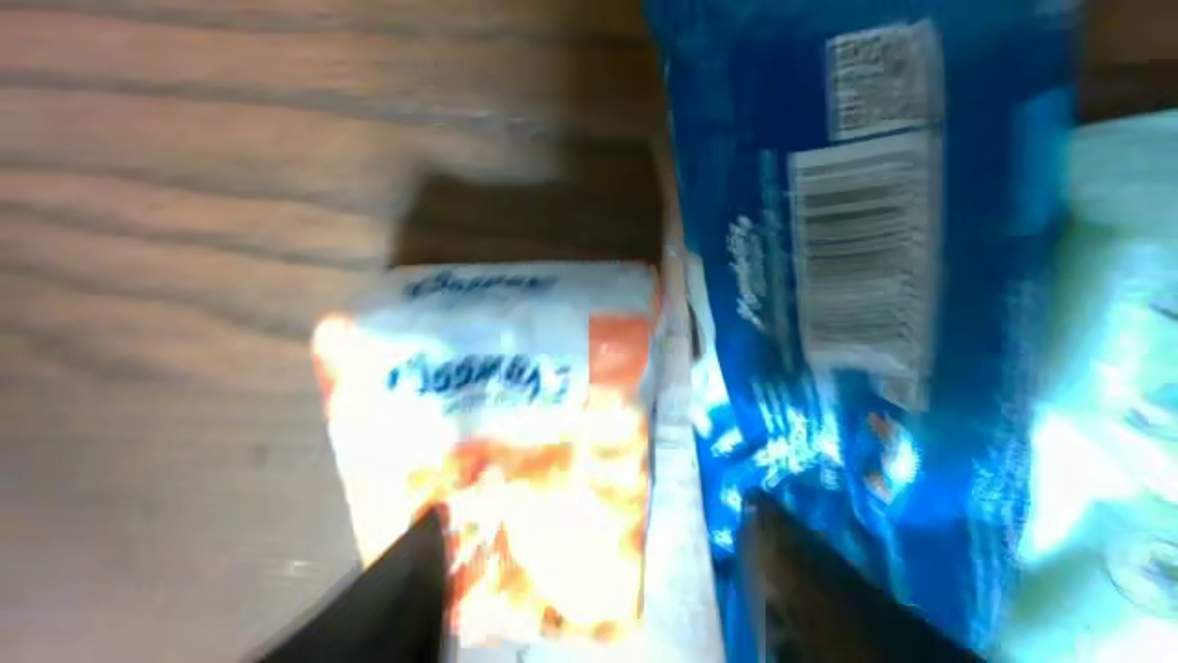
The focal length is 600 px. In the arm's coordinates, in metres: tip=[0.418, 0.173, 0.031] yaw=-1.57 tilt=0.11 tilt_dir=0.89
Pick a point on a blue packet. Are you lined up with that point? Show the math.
Blue packet: pixel (739, 277)
Spot straight below the gripper: (584, 532)
Error right in the image ≈ 0.023 m
Error up in the image ≈ 0.039 m
Image right, in the arm's axes = (cos(yaw), sin(yaw)) = (cos(-1.57), sin(-1.57)) = (0.001, -1.000)
Image up, in the arm's axes = (-sin(yaw), cos(yaw)) = (1.000, 0.001)
Move = error right × image right + error up × image up = 0.023 × (0.001, -1.000) + 0.039 × (1.000, 0.001) = (0.039, -0.023) m
Target = tip + move = (0.418, 0.173) + (0.039, -0.023) = (0.457, 0.150) m
Length of the move = √(0.039² + (-0.023)²) = 0.045 m
Lined up (within 0.02 m)? 0.045 ≥ 0.02, so no
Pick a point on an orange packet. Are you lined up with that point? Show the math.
Orange packet: pixel (516, 424)
Spot straight below the gripper: (584, 532)
Error right in the image ≈ -0.011 m
Error up in the image ≈ 0.020 m
Image right, in the arm's axes = (cos(yaw), sin(yaw)) = (cos(-1.57), sin(-1.57)) = (0.001, -1.000)
Image up, in the arm's axes = (-sin(yaw), cos(yaw)) = (1.000, 0.001)
Move = error right × image right + error up × image up = -0.011 × (0.001, -1.000) + 0.020 × (1.000, 0.001) = (0.020, 0.011) m
Target = tip + move = (0.418, 0.173) + (0.020, 0.011) = (0.438, 0.184) m
Length of the move = √(0.020² + 0.011²) = 0.023 m
Lined up (within 0.02 m)? 0.023 ≥ 0.02, so no
